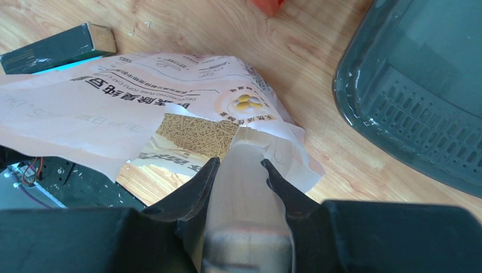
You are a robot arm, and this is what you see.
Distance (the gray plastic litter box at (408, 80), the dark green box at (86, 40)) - 0.415 meters.
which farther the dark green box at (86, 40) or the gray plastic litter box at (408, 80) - The dark green box.
